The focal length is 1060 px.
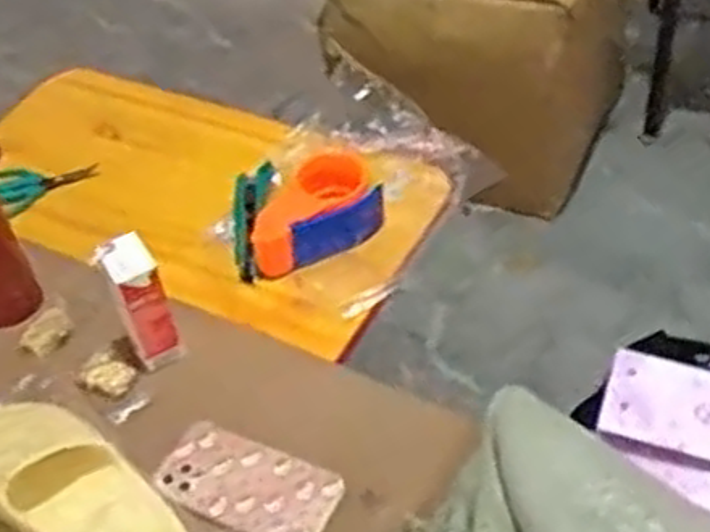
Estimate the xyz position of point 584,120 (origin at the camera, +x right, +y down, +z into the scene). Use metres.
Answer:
(0.400, -0.254, 1.821)

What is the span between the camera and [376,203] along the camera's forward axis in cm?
109.8

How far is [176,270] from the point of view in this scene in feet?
3.543

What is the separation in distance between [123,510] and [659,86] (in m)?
1.514

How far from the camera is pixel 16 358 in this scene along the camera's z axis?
101.8cm

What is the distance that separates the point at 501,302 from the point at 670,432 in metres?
0.821

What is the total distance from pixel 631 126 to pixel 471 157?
38.44 inches

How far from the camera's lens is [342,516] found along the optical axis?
0.870 metres

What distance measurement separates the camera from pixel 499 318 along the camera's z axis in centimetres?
175.8

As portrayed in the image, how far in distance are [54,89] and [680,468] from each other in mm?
864

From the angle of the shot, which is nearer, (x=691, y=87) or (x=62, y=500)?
(x=62, y=500)

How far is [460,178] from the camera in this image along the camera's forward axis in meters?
1.143

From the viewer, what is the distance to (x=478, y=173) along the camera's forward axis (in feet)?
3.773

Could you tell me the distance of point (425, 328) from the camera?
1741 millimetres

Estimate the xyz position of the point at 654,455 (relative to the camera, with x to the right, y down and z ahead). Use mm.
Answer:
(275, 174, 962)

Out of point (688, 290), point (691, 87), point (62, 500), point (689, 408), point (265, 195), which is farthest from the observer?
point (691, 87)

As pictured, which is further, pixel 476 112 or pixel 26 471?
pixel 476 112

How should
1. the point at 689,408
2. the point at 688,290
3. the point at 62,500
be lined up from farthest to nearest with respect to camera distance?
the point at 688,290, the point at 689,408, the point at 62,500

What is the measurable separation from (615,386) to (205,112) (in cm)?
56.6

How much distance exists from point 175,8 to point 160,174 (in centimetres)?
119.9

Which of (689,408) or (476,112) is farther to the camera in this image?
(476,112)

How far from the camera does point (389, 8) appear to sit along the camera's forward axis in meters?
1.693

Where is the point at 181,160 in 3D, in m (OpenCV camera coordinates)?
(-0.193, -0.118, 1.195)
